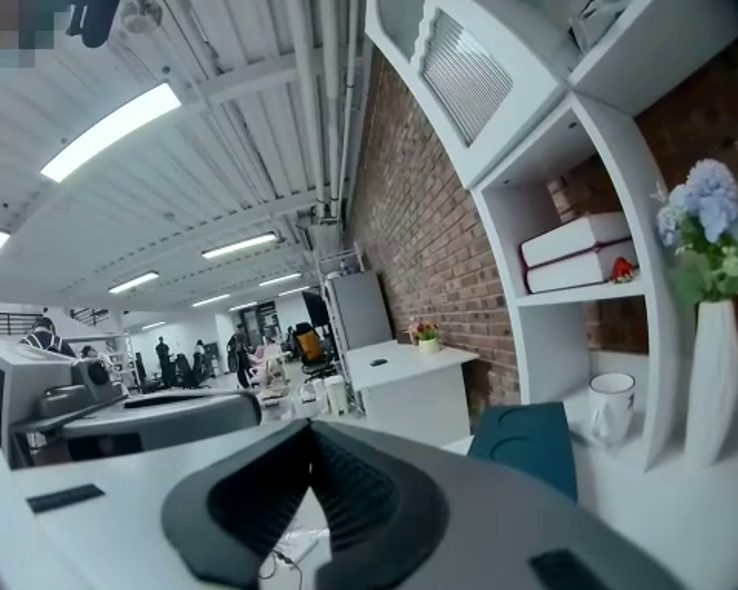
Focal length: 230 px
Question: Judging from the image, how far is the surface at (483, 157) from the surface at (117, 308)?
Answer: About 540 cm

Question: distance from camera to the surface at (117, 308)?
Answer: About 278 cm

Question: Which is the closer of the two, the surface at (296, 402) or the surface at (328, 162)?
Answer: The surface at (328, 162)

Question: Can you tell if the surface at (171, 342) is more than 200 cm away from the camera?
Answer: Yes

